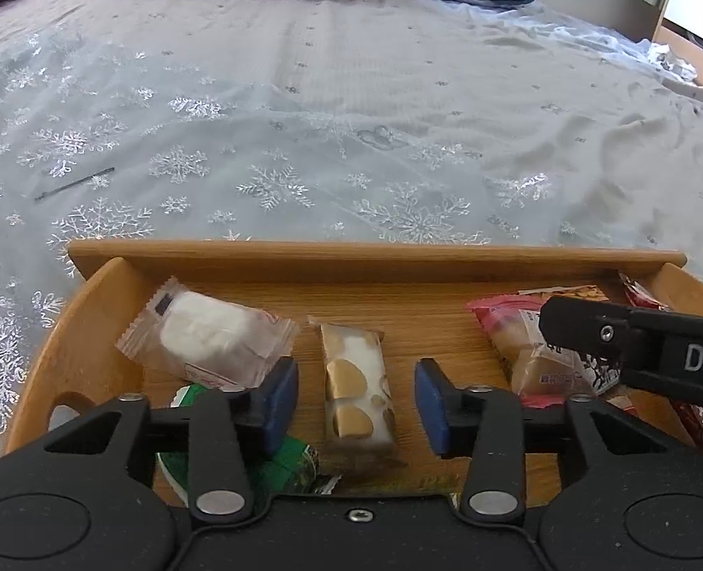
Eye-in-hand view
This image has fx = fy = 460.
Question: What depth does the camera see the surface at <325, 148> at?
A. 14.4 centimeters B. 31.3 centimeters C. 21.2 centimeters D. 9.8 centimeters
Answer: B. 31.3 centimeters

Question: From the surface at <206, 256>, how far is the surface at <415, 326>?
A. 2.3 centimeters B. 4.8 centimeters C. 9.8 centimeters
Answer: C. 9.8 centimeters

Question: How far off is the surface at <206, 256> from whoever took this picture?
A. 5.9 centimeters B. 19.8 centimeters C. 36.4 centimeters D. 10.8 centimeters
Answer: B. 19.8 centimeters

Question: Is the surface at <428, 113> less than 30 centimeters from the camera?
A. No B. Yes
Answer: A. No

Question: Could you estimate how far the surface at <3, 77> is from the camera?
A. 34.1 centimeters B. 17.5 centimeters C. 66.3 centimeters
Answer: A. 34.1 centimeters

Question: From where the camera is, is the surface at <452, 91> the more distant one compared to the surface at <415, 326>?
A. No B. Yes
Answer: B. Yes

Question: dist the surface at <165, 288> to the surface at <428, 113>?
A. 30.0 centimeters B. 44.4 centimeters
Answer: A. 30.0 centimeters

Question: What is the distance between the surface at <3, 77> and the surface at <325, 148>, measured point to point?
A. 35.9 centimeters B. 7.8 centimeters C. 3.6 centimeters D. 16.7 centimeters
Answer: A. 35.9 centimeters

